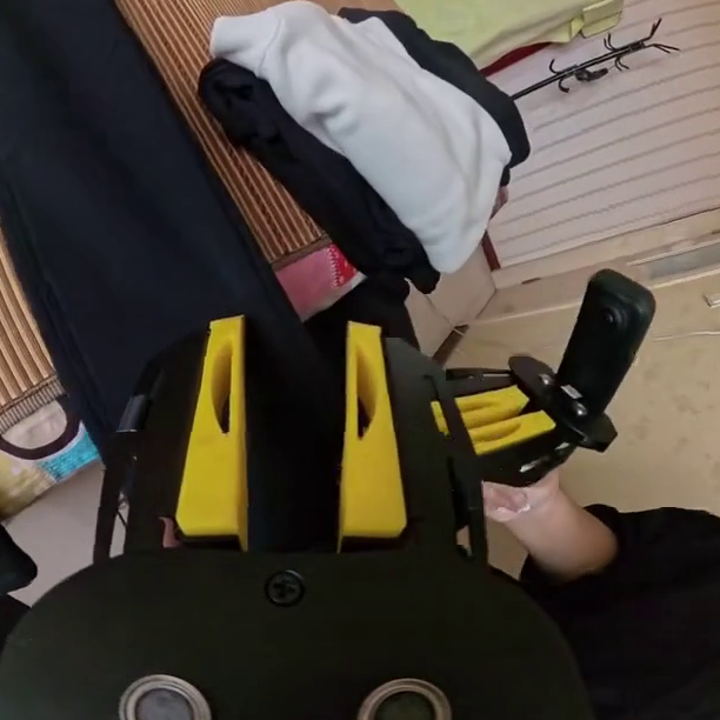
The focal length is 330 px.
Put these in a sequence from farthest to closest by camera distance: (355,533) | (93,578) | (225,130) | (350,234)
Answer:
(350,234)
(225,130)
(355,533)
(93,578)

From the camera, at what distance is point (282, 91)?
0.23 metres

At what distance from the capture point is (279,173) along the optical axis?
28.9 cm

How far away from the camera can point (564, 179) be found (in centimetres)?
163.7

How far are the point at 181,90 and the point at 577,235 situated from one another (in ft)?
7.56

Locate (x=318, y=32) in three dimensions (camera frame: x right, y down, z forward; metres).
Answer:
(-0.025, -0.315, 0.220)

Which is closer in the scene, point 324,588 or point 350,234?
point 324,588

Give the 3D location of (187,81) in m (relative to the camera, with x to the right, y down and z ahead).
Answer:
(-0.163, -0.281, 0.227)

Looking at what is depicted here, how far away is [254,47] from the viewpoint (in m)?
0.19

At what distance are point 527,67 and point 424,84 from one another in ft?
5.97

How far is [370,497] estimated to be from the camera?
7.2 cm

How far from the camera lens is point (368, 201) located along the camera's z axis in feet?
1.13

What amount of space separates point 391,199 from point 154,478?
36.0 centimetres

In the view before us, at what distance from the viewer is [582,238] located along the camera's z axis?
1804 millimetres

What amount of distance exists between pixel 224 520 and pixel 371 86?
0.36 meters

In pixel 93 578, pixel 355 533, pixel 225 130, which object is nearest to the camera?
pixel 93 578

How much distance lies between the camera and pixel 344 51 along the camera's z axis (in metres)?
0.24

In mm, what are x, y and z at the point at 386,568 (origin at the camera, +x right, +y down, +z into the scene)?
(6, 37, 53)

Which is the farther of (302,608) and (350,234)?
(350,234)

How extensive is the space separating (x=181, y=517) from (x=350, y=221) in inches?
13.37

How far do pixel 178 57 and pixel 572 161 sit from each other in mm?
2136

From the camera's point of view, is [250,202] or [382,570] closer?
[382,570]

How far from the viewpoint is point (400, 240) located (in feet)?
1.26
